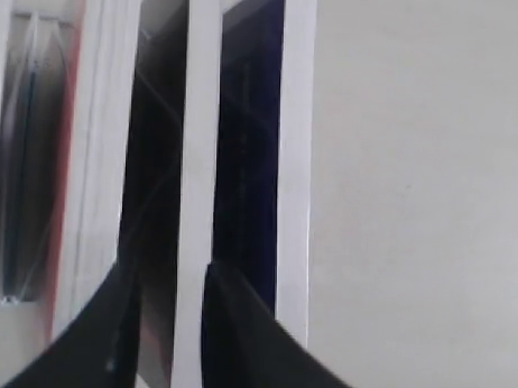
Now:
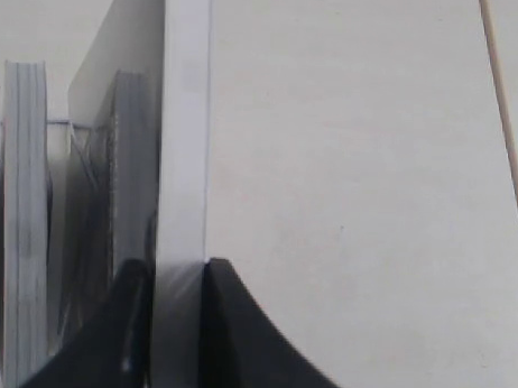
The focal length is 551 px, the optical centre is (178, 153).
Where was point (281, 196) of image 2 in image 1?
[346, 144]
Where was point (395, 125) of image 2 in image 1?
[485, 78]
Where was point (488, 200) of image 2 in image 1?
out of view
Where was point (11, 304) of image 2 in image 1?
[74, 280]
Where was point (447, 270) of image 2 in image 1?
[509, 248]
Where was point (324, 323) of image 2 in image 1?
[370, 288]
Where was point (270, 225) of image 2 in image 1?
[329, 175]
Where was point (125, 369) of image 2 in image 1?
on the gripper
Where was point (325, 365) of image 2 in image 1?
[364, 331]
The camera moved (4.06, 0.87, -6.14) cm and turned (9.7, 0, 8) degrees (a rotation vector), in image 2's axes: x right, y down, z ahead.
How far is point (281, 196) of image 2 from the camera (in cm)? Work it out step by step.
Same point in image 1: (346, 144)
Lens distortion: small
With the camera's turn undone = (346, 144) rotated by (-9.7, 0, -8) degrees = (351, 214)
Shift in x = 351 − 281 = 70 px
Pixels from centre = 351 − 178 = 173 px
Depth = (focal length × move right − pixels from centre × move ahead) ÷ shift = (551 × 4.06 − 173 × (-6.14)) ÷ 70 = (2237.06 − (-1062.22)) ÷ 70 = 3299.28 ÷ 70 = 47.1 cm
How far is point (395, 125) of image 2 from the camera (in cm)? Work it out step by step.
Same point in image 1: (485, 78)
Lens distortion: small
With the camera's turn undone = (485, 78) rotated by (-9.7, 0, -8) degrees = (474, 130)
Shift in x = 474 − 395 = 79 px
Pixels from centre = 474 − 178 = 296 px
Depth = (focal length × move right − pixels from centre × move ahead) ÷ shift = (551 × 4.06 − 296 × (-6.14)) ÷ 79 = (2237.06 − (-1817.44)) ÷ 79 = 4054.5 ÷ 79 = 51.3 cm
